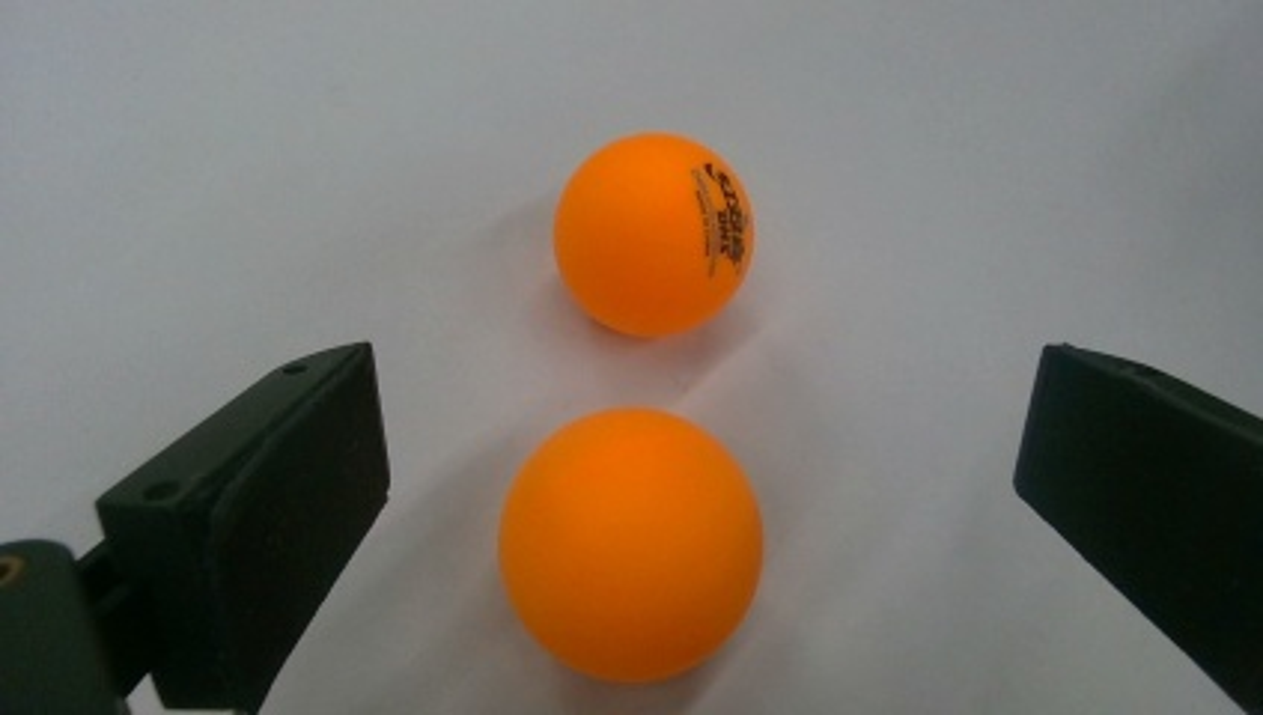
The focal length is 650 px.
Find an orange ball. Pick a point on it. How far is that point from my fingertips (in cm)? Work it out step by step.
Where the fingertips would meet: pixel (686, 400), depth ≈ 11.4 cm
Orange ball: pixel (630, 519), depth ≈ 8.7 cm
Forward = object depth − fingertip depth = 8.7 − 11.4 = -2.7 cm
Right of the fingertips ≈ -1.0 cm
Down from the fingertips ≈ 1.4 cm
Total distance = √(forward² + right² + down²) = √((-2.7)² + (-1.0)² + 1.4²) = 3.2 cm
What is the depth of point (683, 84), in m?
0.188
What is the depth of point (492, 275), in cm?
14.6
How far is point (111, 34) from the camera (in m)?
0.169
